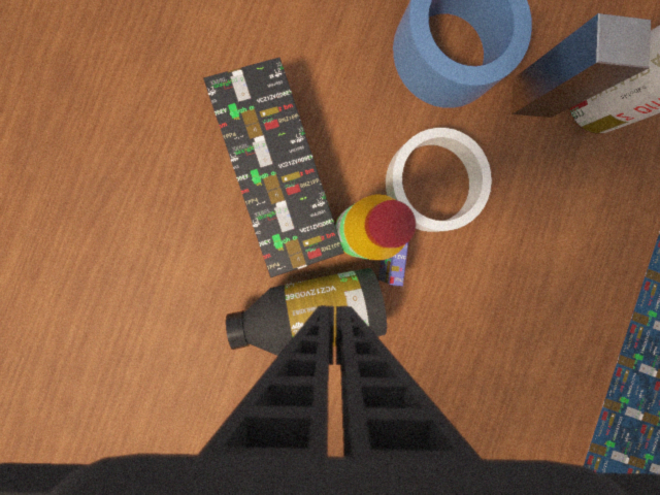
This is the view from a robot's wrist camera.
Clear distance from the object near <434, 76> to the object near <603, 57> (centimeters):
2
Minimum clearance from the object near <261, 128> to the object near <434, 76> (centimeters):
11
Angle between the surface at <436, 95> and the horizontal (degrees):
90
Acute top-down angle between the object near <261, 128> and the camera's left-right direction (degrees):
72
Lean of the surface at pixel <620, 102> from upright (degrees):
0
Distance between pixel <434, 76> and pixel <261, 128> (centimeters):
15
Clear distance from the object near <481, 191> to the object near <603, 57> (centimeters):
6
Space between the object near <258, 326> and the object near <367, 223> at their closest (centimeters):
1
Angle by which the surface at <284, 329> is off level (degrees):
2
